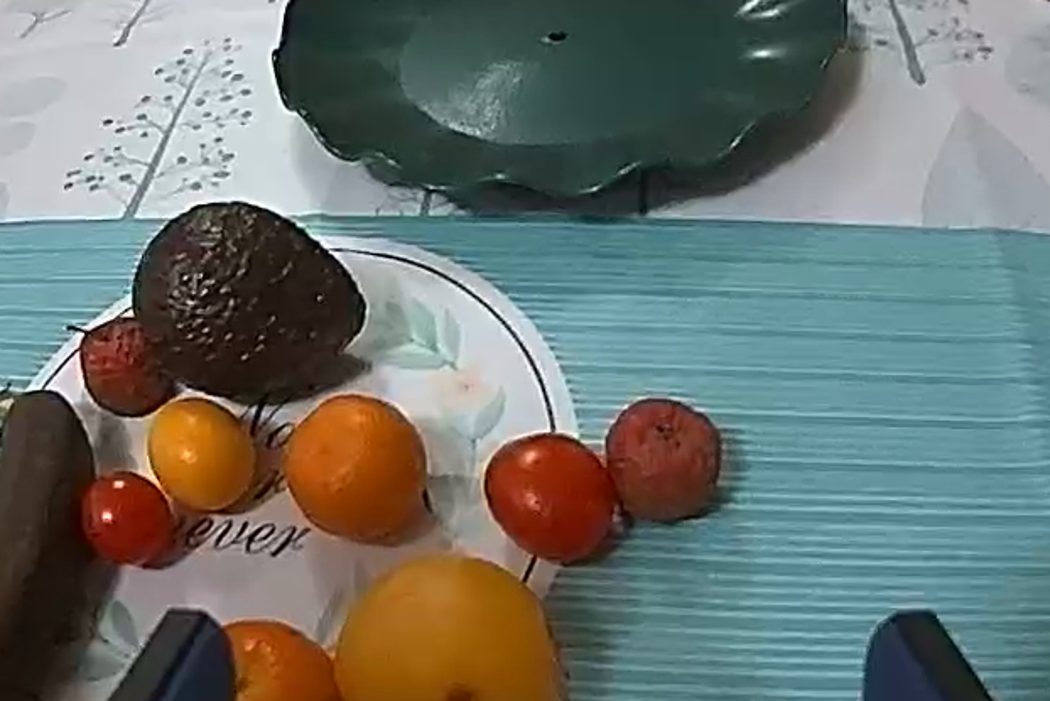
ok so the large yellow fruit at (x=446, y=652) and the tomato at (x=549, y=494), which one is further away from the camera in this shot tomato
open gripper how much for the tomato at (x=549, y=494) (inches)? 1.4
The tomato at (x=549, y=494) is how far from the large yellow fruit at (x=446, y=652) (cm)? 6.0
